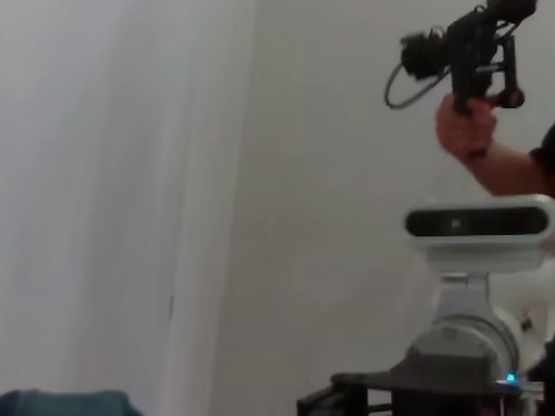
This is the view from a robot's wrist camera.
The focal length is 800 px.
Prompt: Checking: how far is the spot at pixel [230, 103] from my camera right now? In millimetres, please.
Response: Roughly 1632 mm from the viewpoint.

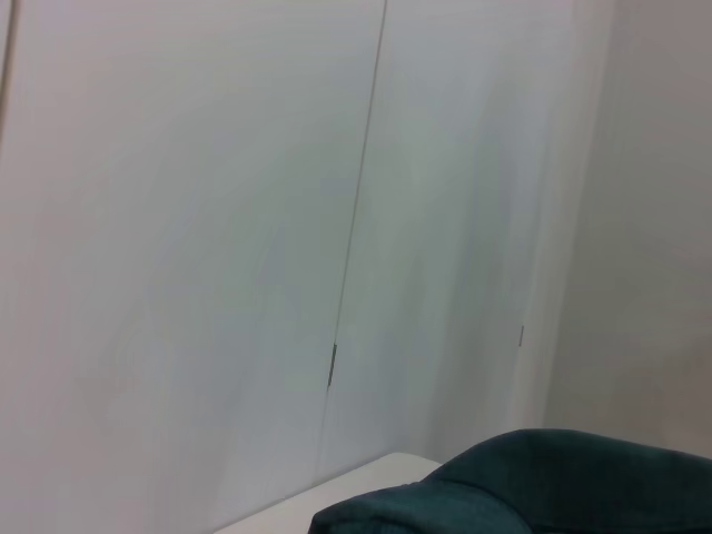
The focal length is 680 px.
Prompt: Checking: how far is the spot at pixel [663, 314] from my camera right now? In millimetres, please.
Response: Roughly 1521 mm from the viewpoint.

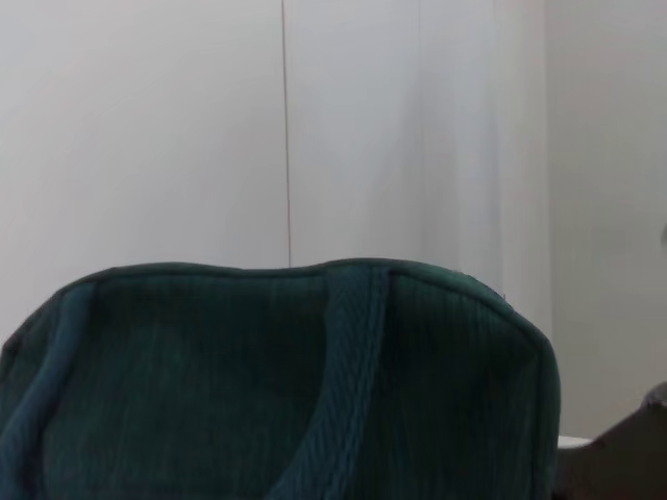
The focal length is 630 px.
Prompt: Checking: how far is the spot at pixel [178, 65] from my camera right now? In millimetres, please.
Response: Roughly 580 mm from the viewpoint.

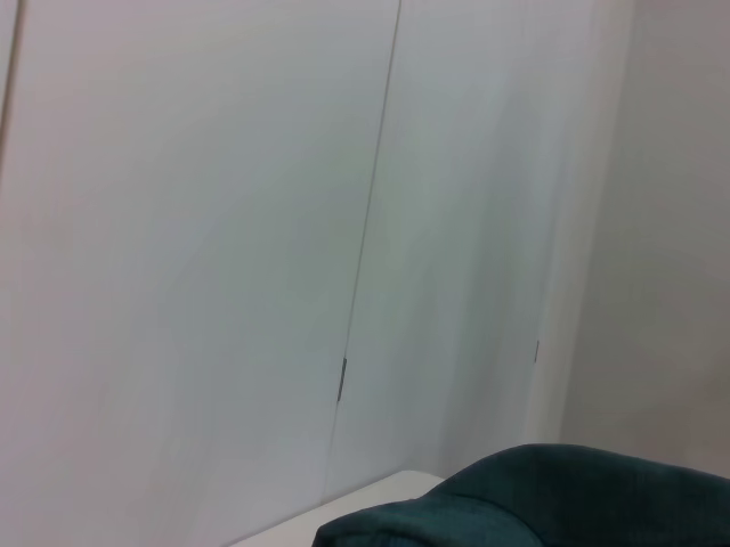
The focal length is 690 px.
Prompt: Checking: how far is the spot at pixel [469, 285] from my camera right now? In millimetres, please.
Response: Roughly 941 mm from the viewpoint.

